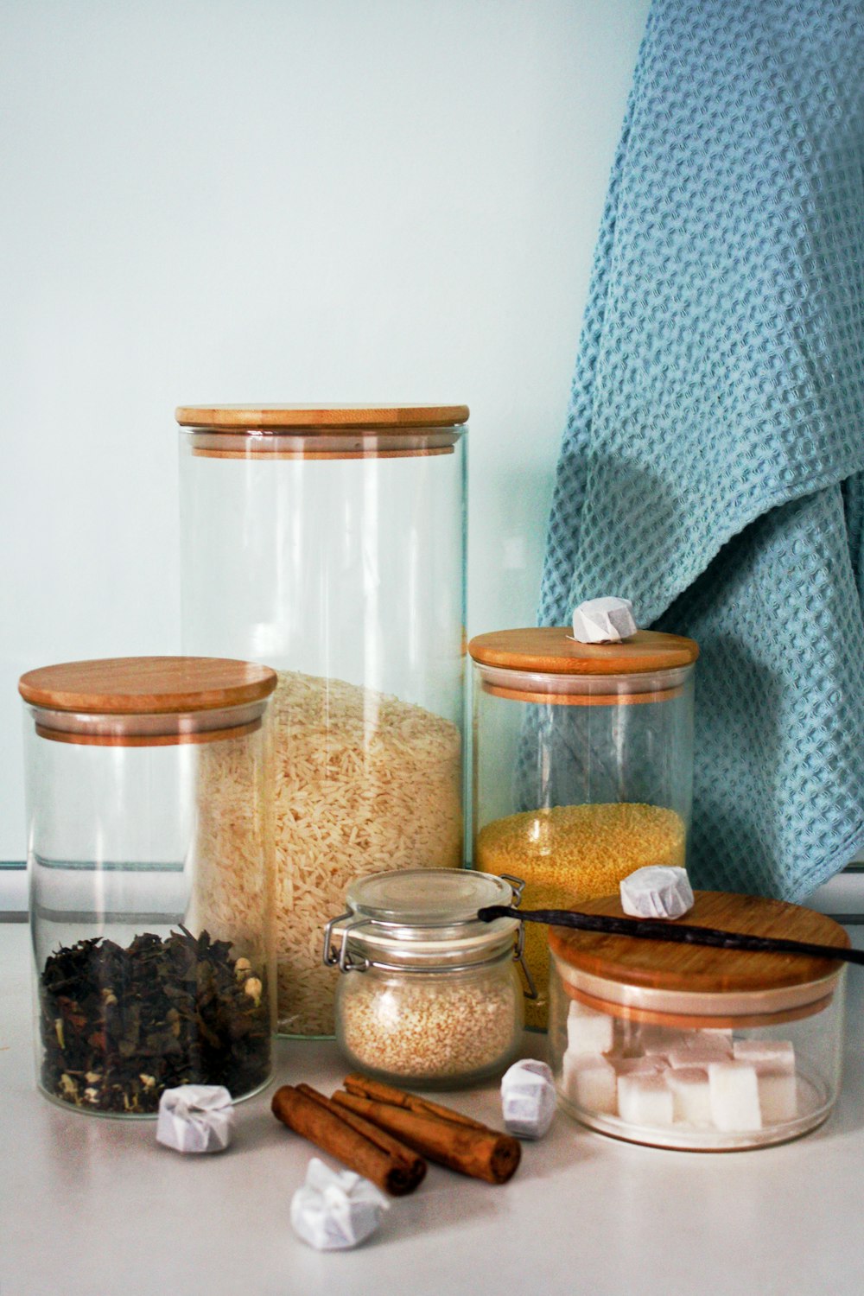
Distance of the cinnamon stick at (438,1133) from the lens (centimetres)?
Somewhere near 75.1 cm.
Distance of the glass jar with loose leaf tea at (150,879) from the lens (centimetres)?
Somewhere near 81.4 cm.
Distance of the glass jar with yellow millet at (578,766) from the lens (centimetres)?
Somewhere near 87.8 cm.
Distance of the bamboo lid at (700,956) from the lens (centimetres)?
Somewhere near 78.4 cm.
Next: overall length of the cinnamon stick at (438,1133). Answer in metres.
close to 0.070 m
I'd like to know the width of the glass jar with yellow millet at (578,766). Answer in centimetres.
Somewhere near 9.1 cm.
